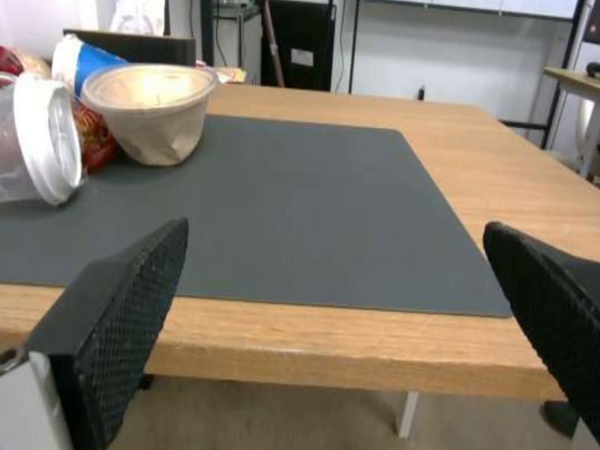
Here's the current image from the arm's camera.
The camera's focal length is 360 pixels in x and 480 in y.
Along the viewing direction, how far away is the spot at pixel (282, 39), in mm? approx. 2736 mm
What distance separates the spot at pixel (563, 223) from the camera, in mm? approx. 393 mm
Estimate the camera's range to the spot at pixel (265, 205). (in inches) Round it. approx. 15 in
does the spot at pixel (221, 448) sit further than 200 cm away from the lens nope
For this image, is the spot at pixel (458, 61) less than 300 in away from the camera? yep
